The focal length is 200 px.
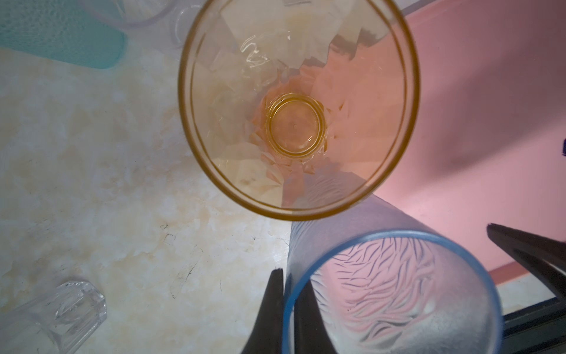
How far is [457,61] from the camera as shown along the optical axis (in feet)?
0.633

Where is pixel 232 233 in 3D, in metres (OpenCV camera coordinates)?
(-0.061, 0.069, 0.225)

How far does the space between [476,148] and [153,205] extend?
351 mm

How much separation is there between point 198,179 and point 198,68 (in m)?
0.167

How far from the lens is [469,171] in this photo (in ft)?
0.669

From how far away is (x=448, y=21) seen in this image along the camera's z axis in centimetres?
18.9

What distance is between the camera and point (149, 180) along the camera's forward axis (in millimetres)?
221

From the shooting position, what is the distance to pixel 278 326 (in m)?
0.062

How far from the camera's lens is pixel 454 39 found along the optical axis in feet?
0.627

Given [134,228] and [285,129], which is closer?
[285,129]

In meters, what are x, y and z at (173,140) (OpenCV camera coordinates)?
(-0.122, -0.028, 0.215)

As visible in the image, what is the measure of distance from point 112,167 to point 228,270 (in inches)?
6.67

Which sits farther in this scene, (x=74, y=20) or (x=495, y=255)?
(x=495, y=255)

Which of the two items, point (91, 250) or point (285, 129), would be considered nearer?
point (285, 129)

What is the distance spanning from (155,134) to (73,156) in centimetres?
9.9

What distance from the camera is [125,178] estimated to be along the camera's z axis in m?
0.222

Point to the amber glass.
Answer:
(293, 122)

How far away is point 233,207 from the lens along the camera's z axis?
221 mm
